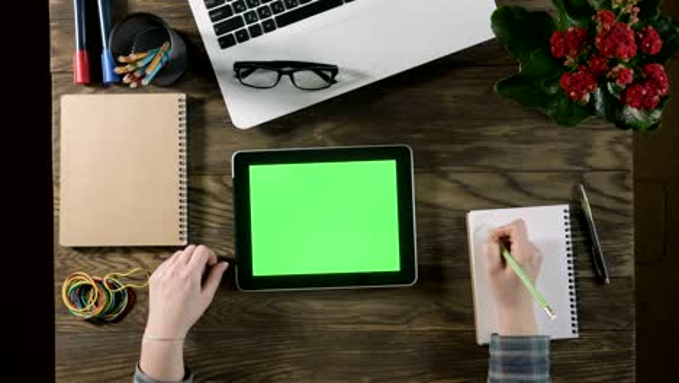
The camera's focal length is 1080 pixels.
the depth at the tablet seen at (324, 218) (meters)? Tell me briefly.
About 1.45 m.
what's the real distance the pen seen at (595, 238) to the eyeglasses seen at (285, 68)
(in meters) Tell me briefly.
Just about 0.47 m.
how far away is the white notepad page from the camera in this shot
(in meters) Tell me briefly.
1.44 m, roughly.
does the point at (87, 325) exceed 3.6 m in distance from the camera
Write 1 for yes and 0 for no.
0
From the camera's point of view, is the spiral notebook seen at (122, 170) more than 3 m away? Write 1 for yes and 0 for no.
0
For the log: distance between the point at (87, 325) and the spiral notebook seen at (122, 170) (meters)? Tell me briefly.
0.22 m
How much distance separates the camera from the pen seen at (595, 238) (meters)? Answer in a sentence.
The depth is 1.44 m.
